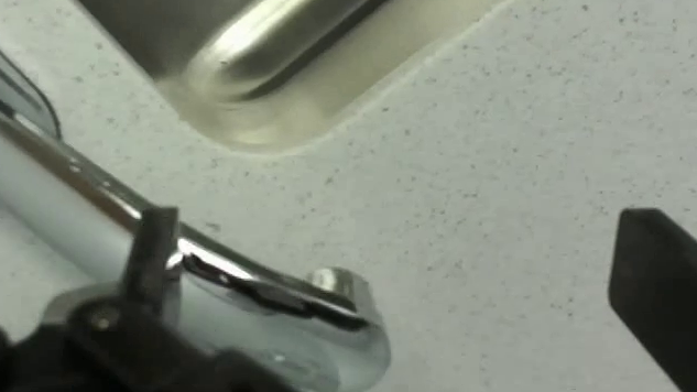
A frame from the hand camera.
- the spot at pixel 650,171 / the spout at 56,167 distance: 0.26m
- the spot at pixel 95,99/the spot at pixel 84,338 closer to camera: the spot at pixel 84,338
- extra camera distance the spot at pixel 445,268 compared to the spout at 56,167: 0.10m
- the spot at pixel 7,0 depth from viewpoint: 0.28m
